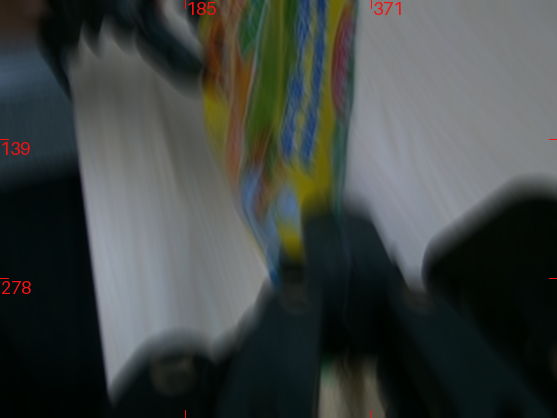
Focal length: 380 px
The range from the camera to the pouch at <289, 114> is 0.109 meters.
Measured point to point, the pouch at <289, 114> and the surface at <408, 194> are 0.205 meters apart.
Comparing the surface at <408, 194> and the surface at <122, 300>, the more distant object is the surface at <408, 194>.
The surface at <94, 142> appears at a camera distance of 0.310 meters.
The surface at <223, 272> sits 0.259 meters from the camera.
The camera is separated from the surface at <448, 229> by 0.274 meters.
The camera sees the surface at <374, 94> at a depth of 0.337 meters.
